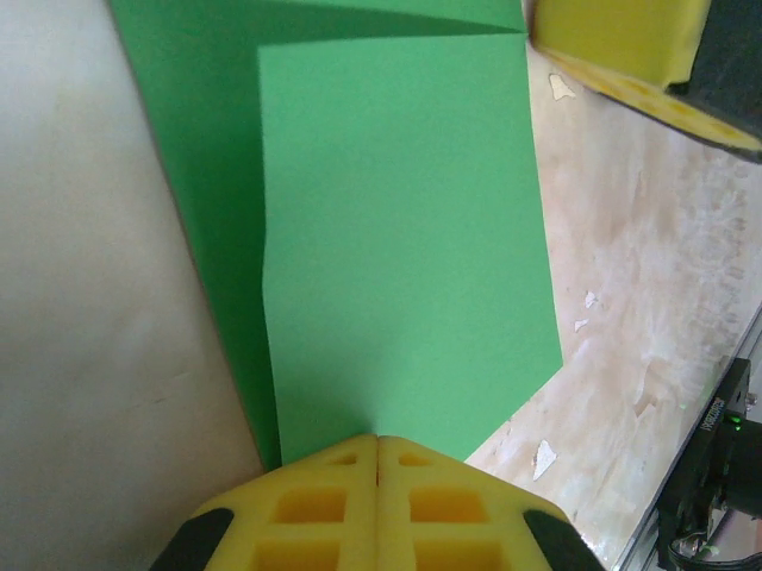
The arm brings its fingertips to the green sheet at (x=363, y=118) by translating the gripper 0.3cm left, 6.3cm up and 2.1cm forward.
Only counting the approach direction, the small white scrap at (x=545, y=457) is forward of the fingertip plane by 4.6cm.
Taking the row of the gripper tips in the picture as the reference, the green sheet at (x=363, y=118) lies above it.
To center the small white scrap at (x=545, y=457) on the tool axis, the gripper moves 5.7cm right and 4.7cm down.
